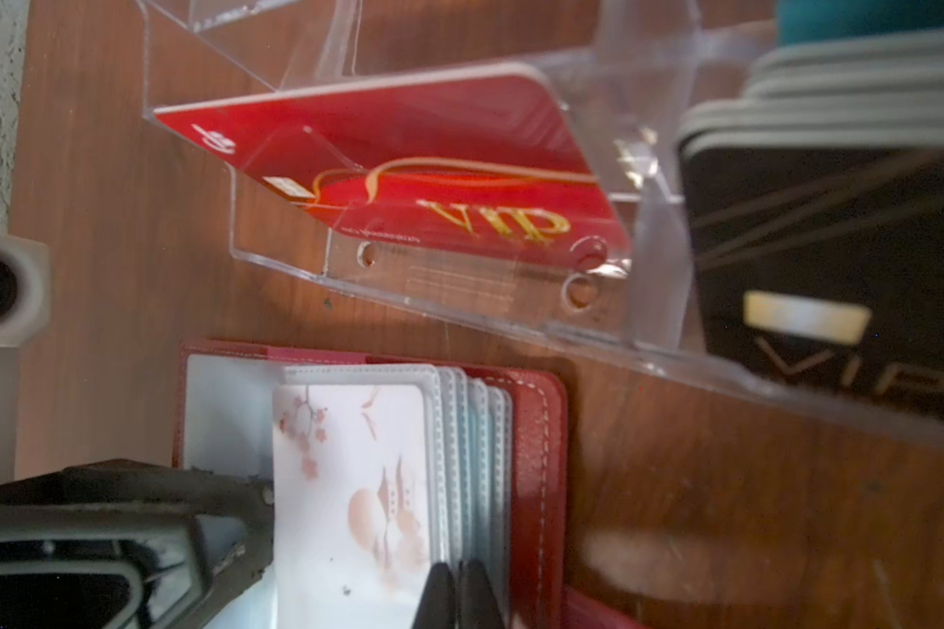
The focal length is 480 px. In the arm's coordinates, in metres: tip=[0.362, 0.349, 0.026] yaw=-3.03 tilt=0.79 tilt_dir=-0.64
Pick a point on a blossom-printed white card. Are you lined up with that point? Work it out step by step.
Blossom-printed white card: at (349, 434)
Going straight down, the gripper lands at: (497, 556)
Gap right in the picture ≈ -0.031 m
Gap up in the picture ≈ 0.025 m
Picture right, in the arm's axes = (cos(yaw), sin(yaw)) = (cos(-3.03), sin(-3.03)) = (-0.994, -0.111)
Picture up, in the arm's axes = (-sin(yaw), cos(yaw)) = (0.111, -0.994)
Move = gap right · picture right + gap up · picture up = -0.031 · (-0.994, -0.111) + 0.025 · (0.111, -0.994) = (0.034, -0.021) m
Target = tip + move = (0.362, 0.349) + (0.034, -0.021) = (0.396, 0.328) m
Length of the move = √(0.034² + (-0.021)²) = 0.040 m
Lined up (within 0.02 m)? 0.040 ≥ 0.02, so no
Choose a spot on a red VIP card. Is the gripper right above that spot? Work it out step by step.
Red VIP card: at (438, 159)
Going straight down, the gripper lands at: (497, 556)
Gap right in the picture ≈ 0.014 m, ignoring height (the point only appears left of the landing spot because of the viewpoint)
Gap up in the picture ≈ 0.071 m
Picture right, in the arm's axes = (cos(yaw), sin(yaw)) = (cos(-3.03), sin(-3.03)) = (-0.994, -0.111)
Picture up, in the arm's axes = (-sin(yaw), cos(yaw)) = (0.111, -0.994)
Move = gap right · picture right + gap up · picture up = 0.014 · (-0.994, -0.111) + 0.071 · (0.111, -0.994) = (-0.006, -0.072) m
Target = tip + move = (0.362, 0.349) + (-0.006, -0.072) = (0.356, 0.277) m
Length of the move = √((-0.006)² + (-0.072)²) = 0.072 m
Lined up (within 0.02 m)? 0.072 ≥ 0.02, so no
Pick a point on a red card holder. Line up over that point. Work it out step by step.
Red card holder: at (533, 387)
Going straight down, the gripper lands at: (497, 556)
Gap right in the picture ≈ 0.010 m
Gap up in the picture ≈ 0.036 m
Picture right, in the arm's axes = (cos(yaw), sin(yaw)) = (cos(-3.03), sin(-3.03)) = (-0.994, -0.111)
Picture up, in the arm's axes = (-sin(yaw), cos(yaw)) = (0.111, -0.994)
Move = gap right · picture right + gap up · picture up = 0.010 · (-0.994, -0.111) + 0.036 · (0.111, -0.994) = (-0.006, -0.037) m
Target = tip + move = (0.362, 0.349) + (-0.006, -0.037) = (0.356, 0.312) m
Length of the move = √((-0.006)² + (-0.037)²) = 0.037 m
Already lined up (within 0.02 m)? 0.037 ≥ 0.02, so no
